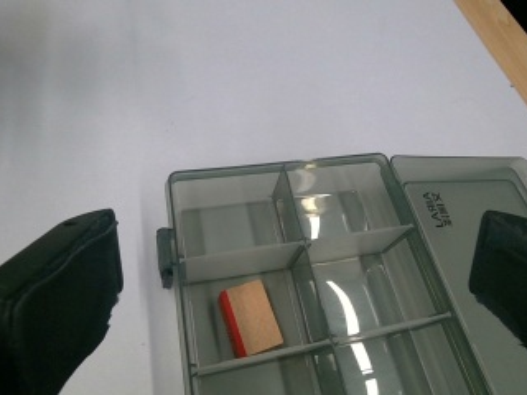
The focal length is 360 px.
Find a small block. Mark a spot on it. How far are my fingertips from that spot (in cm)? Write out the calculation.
Where the fingertips would meet: at (291, 218), depth ~ 11.2 cm
Small block: at (252, 316), depth ~ 18.8 cm
Forward = object depth - fingertip depth = 18.8 - 11.2 = 7.6 cm
Right of the fingertips ~ -1.4 cm
Down from the fingertips ~ 5.6 cm
Total distance = sqrt(forward**2 + right**2 + down**2) = sqrt(7.6**2 + (-1.4)**2 + 5.6**2) = 9.5 cm
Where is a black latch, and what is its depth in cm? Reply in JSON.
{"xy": [165, 255], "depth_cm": 17.8}
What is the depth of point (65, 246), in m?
0.069
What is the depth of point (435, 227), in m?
0.225
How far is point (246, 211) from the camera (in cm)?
23.0
